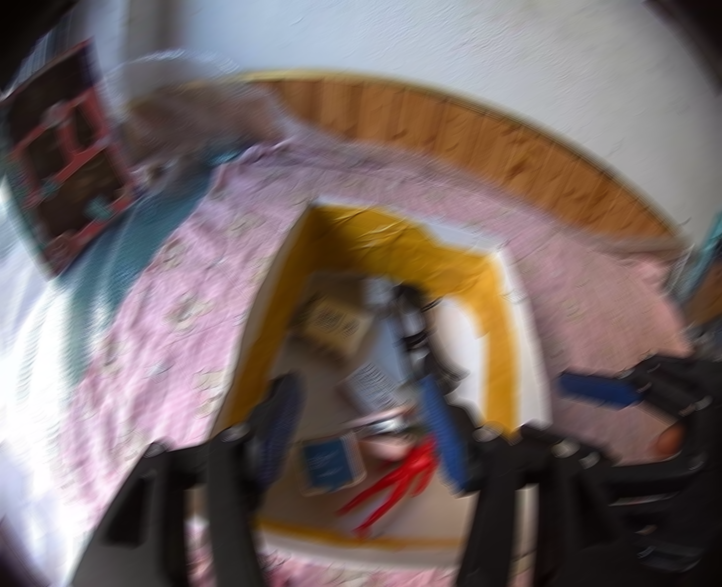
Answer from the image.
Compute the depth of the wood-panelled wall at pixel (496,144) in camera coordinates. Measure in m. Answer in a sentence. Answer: The camera sees the wood-panelled wall at pixel (496,144) at a depth of 0.532 m.
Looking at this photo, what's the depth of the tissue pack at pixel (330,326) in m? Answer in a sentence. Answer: The estimated depth of the tissue pack at pixel (330,326) from the camera is 0.298 m.
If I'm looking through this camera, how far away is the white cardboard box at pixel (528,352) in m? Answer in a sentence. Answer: Measured from the camera, the white cardboard box at pixel (528,352) is 0.198 m away.
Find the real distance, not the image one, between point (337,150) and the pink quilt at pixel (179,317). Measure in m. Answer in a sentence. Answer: As the crow flies, point (337,150) to the pink quilt at pixel (179,317) is 0.477 m.
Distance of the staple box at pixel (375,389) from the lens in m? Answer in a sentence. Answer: The distance from the camera to the staple box at pixel (375,389) comes out to 0.269 m.
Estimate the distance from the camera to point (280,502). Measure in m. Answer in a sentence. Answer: Relative to the camera, point (280,502) sits at a depth of 0.192 m.
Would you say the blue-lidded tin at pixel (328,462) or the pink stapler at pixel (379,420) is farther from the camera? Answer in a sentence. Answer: Of the two, the blue-lidded tin at pixel (328,462) and the pink stapler at pixel (379,420), the farther is the pink stapler.
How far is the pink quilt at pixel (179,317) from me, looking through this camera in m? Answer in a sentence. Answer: In camera coordinates, the pink quilt at pixel (179,317) has a depth of 0.302 m.
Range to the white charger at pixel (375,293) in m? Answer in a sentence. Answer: The camera is separated from the white charger at pixel (375,293) by 0.344 m.
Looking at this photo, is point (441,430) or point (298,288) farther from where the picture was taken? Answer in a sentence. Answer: Between point (441,430) and point (298,288), the more distant from the lens is point (298,288).
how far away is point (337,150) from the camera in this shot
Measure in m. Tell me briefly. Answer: The distance between the lens and point (337,150) is 0.570 m.
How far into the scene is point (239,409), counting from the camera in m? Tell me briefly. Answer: The range from the camera to point (239,409) is 0.186 m.
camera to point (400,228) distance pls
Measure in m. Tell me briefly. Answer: The camera depth at point (400,228) is 0.302 m.
